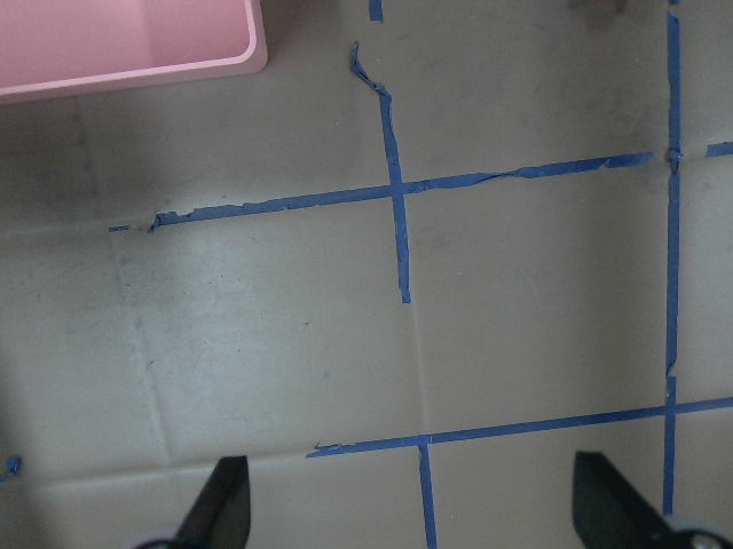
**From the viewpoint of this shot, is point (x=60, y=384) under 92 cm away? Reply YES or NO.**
YES.

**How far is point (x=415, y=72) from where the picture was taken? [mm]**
Point (x=415, y=72) sits about 431 mm away.

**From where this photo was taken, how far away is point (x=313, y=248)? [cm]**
About 46.4 cm from the camera.

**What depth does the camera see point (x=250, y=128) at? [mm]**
It's roughly 439 mm from the lens.

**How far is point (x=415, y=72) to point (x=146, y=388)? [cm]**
I'd say 37.1 cm.

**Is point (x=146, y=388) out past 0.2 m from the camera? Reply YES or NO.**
YES.

